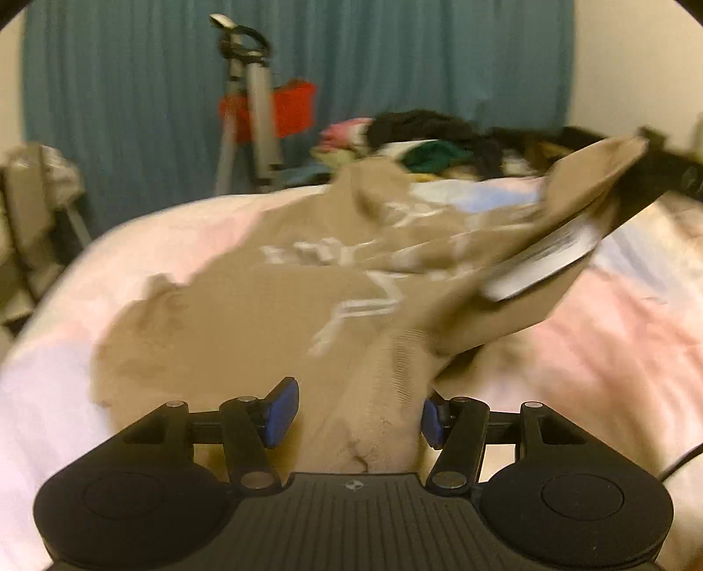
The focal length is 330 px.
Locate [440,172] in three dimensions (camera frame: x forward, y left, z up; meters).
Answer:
(1.118, -0.319, 0.493)

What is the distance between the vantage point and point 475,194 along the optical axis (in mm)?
481

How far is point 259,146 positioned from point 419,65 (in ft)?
3.045

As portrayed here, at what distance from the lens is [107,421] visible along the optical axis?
175mm

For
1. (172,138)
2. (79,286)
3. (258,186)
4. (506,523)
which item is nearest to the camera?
(506,523)

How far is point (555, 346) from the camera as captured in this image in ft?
0.779

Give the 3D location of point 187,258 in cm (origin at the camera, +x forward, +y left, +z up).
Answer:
(35.2, 19.5, 5.7)

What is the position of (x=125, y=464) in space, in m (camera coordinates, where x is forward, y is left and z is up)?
(0.055, 0.052, -0.036)

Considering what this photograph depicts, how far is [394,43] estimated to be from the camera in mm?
1145

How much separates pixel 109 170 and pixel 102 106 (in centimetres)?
33.6

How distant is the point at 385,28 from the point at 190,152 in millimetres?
1063

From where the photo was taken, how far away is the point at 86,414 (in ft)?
0.608

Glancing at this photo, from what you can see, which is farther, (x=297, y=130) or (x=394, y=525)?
(x=297, y=130)

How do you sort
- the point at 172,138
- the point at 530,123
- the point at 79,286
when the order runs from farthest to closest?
the point at 530,123 → the point at 172,138 → the point at 79,286

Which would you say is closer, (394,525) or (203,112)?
(394,525)

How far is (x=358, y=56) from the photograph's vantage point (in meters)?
1.173

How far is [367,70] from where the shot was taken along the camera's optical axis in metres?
1.219

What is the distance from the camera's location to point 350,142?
1.157m

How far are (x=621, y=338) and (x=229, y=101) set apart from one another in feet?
3.747

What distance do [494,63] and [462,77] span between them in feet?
0.693

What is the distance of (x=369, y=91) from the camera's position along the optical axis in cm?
128.6

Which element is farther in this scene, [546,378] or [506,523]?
[546,378]

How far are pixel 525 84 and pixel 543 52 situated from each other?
0.883ft
